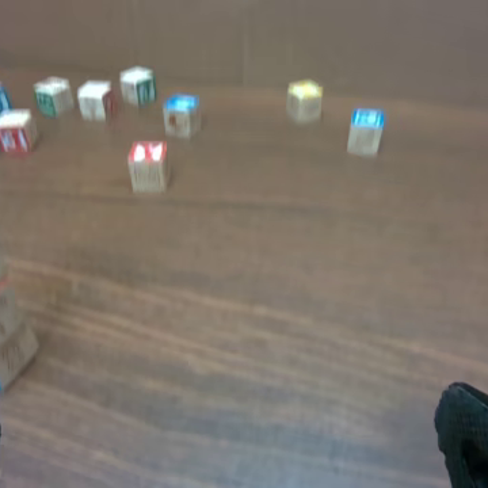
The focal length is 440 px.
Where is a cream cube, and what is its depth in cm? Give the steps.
Location: (305, 92)
Opposite edges: (305, 80), (305, 122)
Size in pixels = 122 - 80 = 42 px
True size ≈ 4.6 cm
Depth = focal length × true size / size in pixels = 440 × 4.6 / 42 = 48.2 cm
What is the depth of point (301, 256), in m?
0.315
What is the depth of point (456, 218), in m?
0.345
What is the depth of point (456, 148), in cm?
43.1
